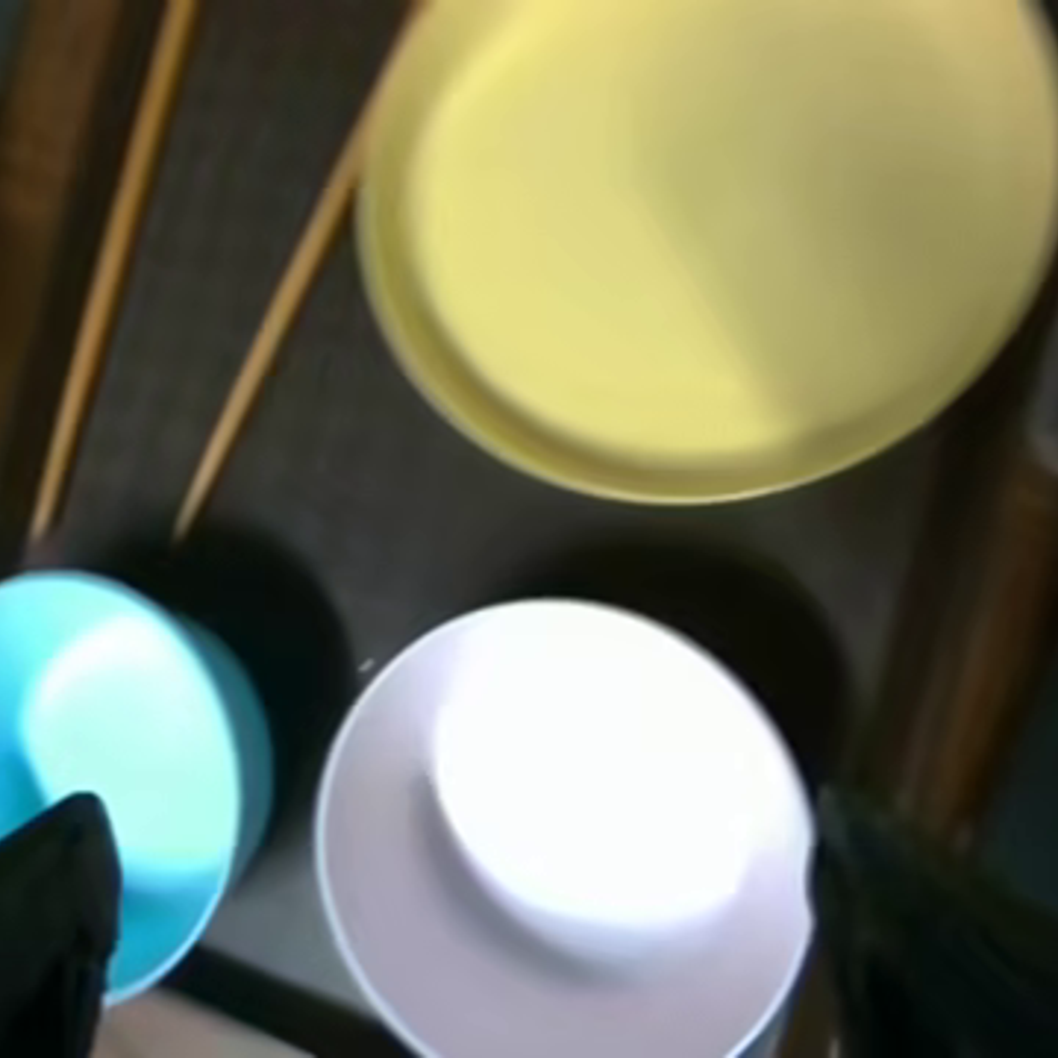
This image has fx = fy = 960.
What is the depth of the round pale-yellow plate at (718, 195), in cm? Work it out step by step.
True size ≈ 18.1 cm
Edge pixels: (362, 251), (1050, 251)
Size in the image = 1050 - 362 = 688 px
Distance = focal length · true size / size in the image = 960 · 18.1 / 688 = 25.3 cm
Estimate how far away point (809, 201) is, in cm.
26.5
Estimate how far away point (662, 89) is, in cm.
28.0
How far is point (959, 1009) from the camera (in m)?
0.06
